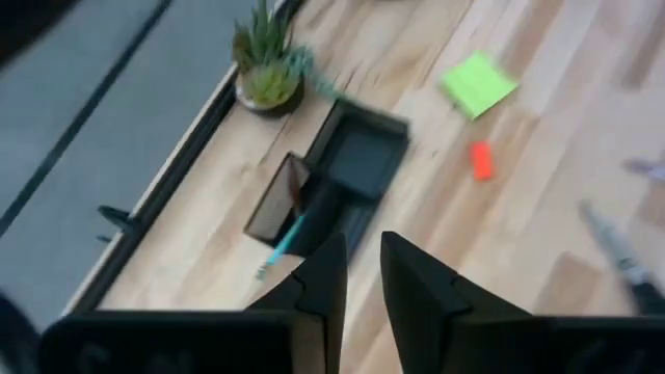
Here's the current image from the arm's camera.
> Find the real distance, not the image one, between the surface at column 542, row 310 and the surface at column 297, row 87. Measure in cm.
Approximately 40.1 cm
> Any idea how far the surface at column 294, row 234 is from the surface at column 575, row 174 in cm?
Approximately 34.6 cm
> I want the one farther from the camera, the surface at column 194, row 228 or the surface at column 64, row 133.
The surface at column 64, row 133
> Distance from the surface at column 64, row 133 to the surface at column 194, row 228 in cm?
Approximately 171.2 cm
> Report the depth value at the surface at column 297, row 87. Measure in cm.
Approximately 45.2 cm
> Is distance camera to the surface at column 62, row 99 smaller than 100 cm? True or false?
False
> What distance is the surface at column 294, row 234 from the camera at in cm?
Approximately 38.1 cm
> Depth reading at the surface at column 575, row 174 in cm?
Approximately 40.6 cm
